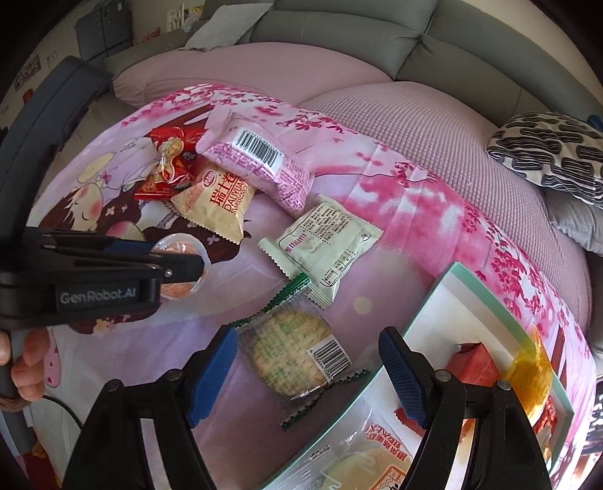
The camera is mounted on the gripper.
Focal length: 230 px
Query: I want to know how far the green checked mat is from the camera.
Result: I can't find the green checked mat in this picture.
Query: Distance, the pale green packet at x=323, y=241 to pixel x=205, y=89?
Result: Around 413 millimetres, point to point.
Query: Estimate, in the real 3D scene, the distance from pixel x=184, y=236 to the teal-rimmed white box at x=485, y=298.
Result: Best guess: 228 millimetres.
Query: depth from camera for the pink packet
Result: Roughly 146 millimetres from the viewpoint.
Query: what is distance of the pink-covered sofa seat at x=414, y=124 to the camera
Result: It's about 294 millimetres away.
